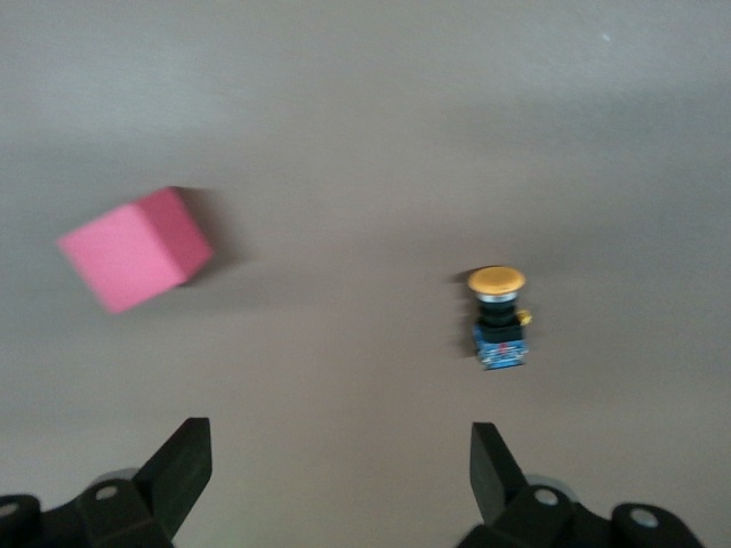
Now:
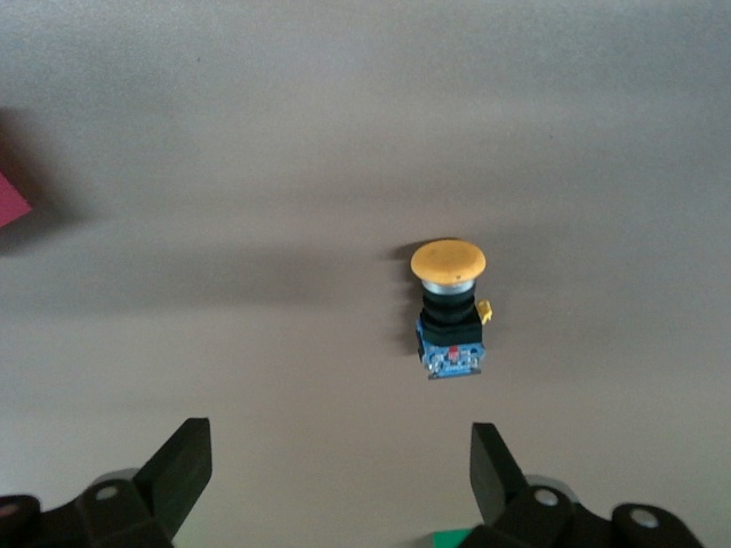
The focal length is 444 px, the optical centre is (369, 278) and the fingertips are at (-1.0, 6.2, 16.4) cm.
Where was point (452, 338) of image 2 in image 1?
[501, 336]
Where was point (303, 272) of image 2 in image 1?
[390, 293]
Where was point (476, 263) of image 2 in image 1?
[518, 279]
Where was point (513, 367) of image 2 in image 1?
[548, 364]
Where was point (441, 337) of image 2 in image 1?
[493, 336]
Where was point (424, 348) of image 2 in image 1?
[479, 347]
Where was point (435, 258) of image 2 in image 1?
[487, 278]
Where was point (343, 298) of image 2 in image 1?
[419, 312]
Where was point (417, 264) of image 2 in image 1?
[473, 282]
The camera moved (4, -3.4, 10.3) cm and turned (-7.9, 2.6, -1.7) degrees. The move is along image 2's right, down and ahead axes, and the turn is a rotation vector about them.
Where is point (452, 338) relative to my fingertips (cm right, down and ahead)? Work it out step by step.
In image 1: (501, 336)
Lens distortion: small
With the camera's turn undone = (501, 336) rotated by (7.9, -2.6, 1.7) degrees = (477, 278)
Shift in y = 278 - 338 = -60 px
Pixels from centre = 278 - 278 = 0 px
Depth = (focal length * move down - pixels from centre * move ahead) / shift = (444 * (-3.4) - 0 * 10.3) / (-60) = (-1509.6 - 0) / (-60) = -1509.6 / (-60) = 25.2 cm
Right of the camera = (x - centre x) * depth / focal length = (452 - 369) * 25.2 / 444 = 4.7 cm
Down from the camera = (y - centre y) * depth / focal length = (338 - 278) * 25.2 / 444 = 3.4 cm
From the fingertips = (right, down, depth) - fingertips = (4.7, 3.4, 25.2) - (-1.0, 6.2, 16.4) = (5.7, -2.8, 8.8) cm
Would closing now pinch that exact spot? no
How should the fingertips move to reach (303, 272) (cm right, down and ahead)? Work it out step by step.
In image 1: (390, 293)
Lens distortion: small
With the camera's turn undone = (390, 293) rotated by (7.9, -2.6, 1.7) degrees = (370, 232)
Shift in x = 370 - 303 = 67 px
Pixels from centre = 370 - 369 = 1 px
Depth = (focal length * move right - pixels from centre * move ahead) / shift = (444 * 4 - 1 * 10.3) / 67 = (1776 - 10.3) / 67 = 1765.7 / 67 = 26.4 cm
Right of the camera = (x - centre x) * depth / focal length = (303 - 369) * 26.4 / 444 = -3.9 cm
Down from the camera = (y - centre y) * depth / focal length = (272 - 278) * 26.4 / 444 = -0.4 cm
From the fingertips = (right, down, depth) - fingertips = (-3.9, -0.4, 26.4) - (-1.0, 6.2, 16.4) = (-2.9, -6.6, 10.0) cm
Would closing now pinch that exact spot? no
